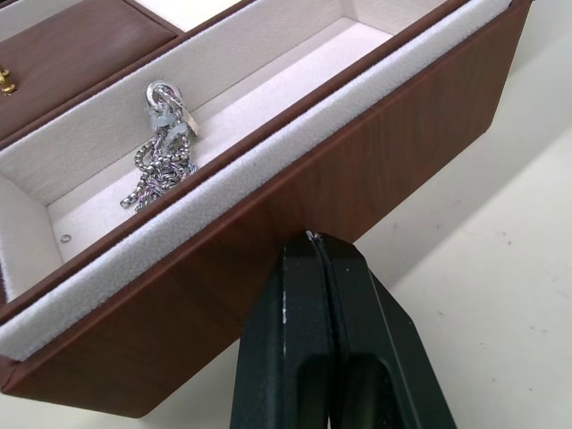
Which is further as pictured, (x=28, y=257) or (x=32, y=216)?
(x=32, y=216)

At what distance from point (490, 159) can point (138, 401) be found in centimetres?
14.3

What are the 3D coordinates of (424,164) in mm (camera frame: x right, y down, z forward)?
(48, -17, 120)

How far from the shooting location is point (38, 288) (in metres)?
0.067

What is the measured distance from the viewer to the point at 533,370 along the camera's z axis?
91 millimetres

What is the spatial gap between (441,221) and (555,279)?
36mm

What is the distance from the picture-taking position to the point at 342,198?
100 mm

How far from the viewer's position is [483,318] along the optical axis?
10.1 cm

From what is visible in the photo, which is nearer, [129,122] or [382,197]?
[382,197]

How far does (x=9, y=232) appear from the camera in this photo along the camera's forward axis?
0.100m

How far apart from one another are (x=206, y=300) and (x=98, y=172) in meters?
0.098

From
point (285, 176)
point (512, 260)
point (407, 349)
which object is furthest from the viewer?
point (512, 260)

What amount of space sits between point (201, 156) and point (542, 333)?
0.425ft

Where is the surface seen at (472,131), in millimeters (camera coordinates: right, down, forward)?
(69, -30, 129)

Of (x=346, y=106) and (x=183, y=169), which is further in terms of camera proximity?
(x=183, y=169)

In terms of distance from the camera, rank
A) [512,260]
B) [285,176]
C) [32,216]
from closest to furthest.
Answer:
[285,176] → [512,260] → [32,216]

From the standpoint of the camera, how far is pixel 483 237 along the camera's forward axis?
0.376 feet

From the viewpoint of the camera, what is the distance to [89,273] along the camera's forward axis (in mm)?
68

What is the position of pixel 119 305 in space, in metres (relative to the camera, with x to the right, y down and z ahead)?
(-0.035, 0.019, 0.073)

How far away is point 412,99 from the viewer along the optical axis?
9.3cm

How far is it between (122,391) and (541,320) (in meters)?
0.116

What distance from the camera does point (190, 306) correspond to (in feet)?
0.281

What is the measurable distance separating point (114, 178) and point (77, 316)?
3.55 inches
